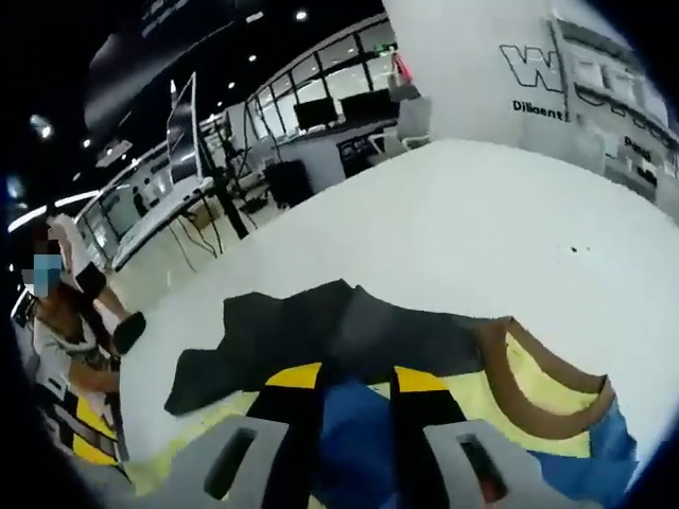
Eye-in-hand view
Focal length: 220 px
Input: Between pixel <413, 92> and pixel <427, 368>, which is further from where the shot was taken?
Output: pixel <413, 92>
Input: Of pixel <395, 297> and pixel <386, 148>, which is a longer way from the camera?
Output: pixel <386, 148>
Input: So how far away from us is pixel <232, 400> in this picture in cm? A rough figure will do.
Output: 15 centimeters
Input: nearer the camera? pixel <358, 242> or pixel <528, 353>
Output: pixel <528, 353>
Input: Could you work out the distance between pixel <386, 148> and pixel <427, 368> in cm? A rough figure will do.
Output: 214 centimeters
